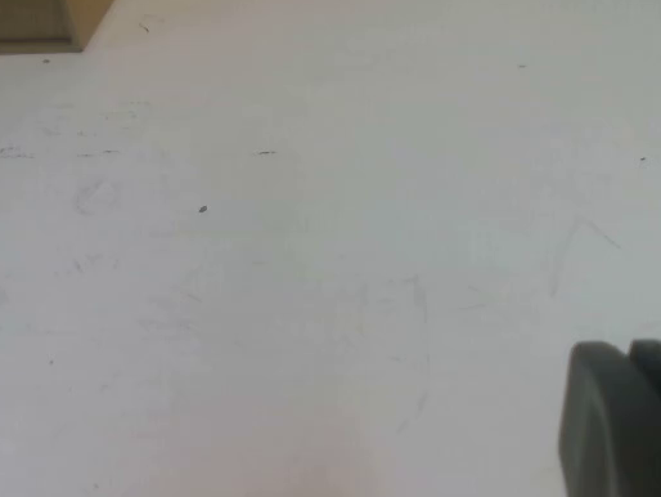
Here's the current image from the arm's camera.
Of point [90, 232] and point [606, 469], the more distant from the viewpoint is point [90, 232].
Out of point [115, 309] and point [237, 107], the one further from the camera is point [237, 107].
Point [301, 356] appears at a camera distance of 28.0 centimeters.
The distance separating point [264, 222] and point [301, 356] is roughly 7.6 centimeters.
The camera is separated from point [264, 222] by 33.4 centimeters.
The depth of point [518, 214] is 32.3 centimeters.
